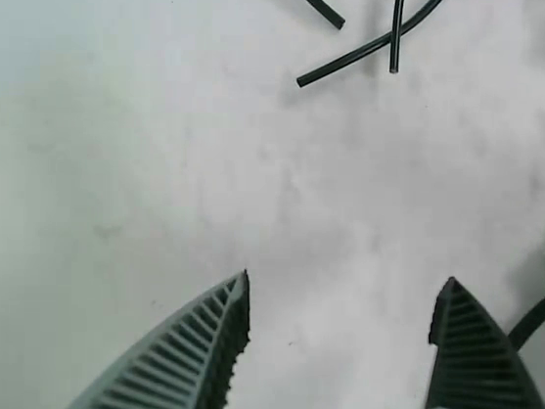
The z-distance from the camera to the spot at (463, 114) is 0.17 metres.
From the lens, the spot at (6, 0) is about 0.21 metres away.
The spot at (204, 83) appears at a camera distance of 0.19 metres.
The camera's distance to the spot at (33, 301) comes out to 0.19 metres.
